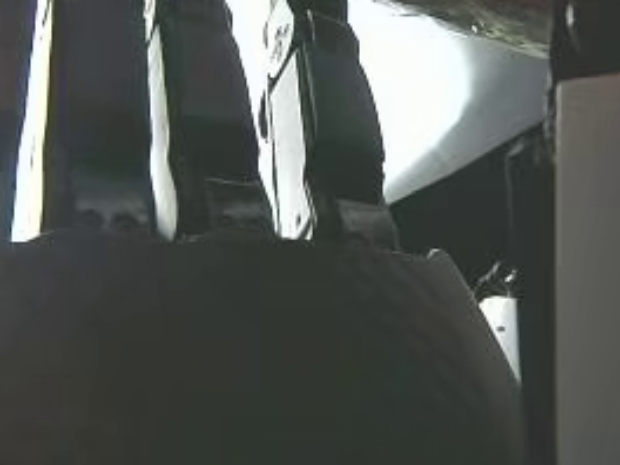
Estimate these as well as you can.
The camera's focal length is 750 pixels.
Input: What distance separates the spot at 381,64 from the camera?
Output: 48.3 centimetres
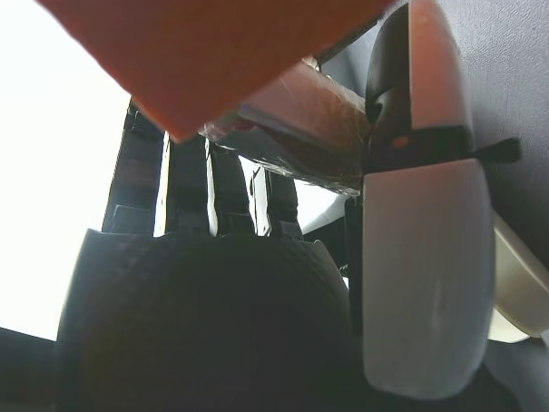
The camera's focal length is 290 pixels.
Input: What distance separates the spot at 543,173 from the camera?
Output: 12.8 centimetres
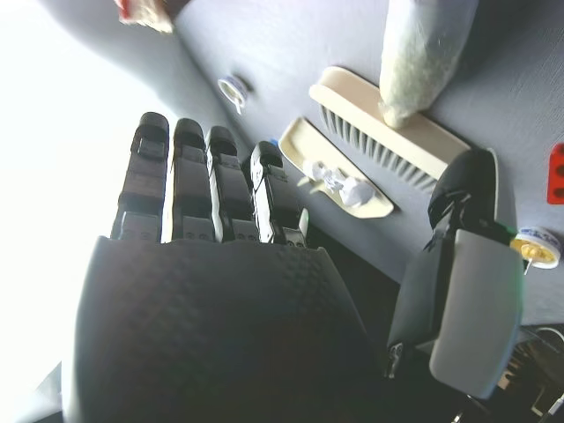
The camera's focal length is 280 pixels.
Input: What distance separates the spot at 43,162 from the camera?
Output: 35.1 centimetres
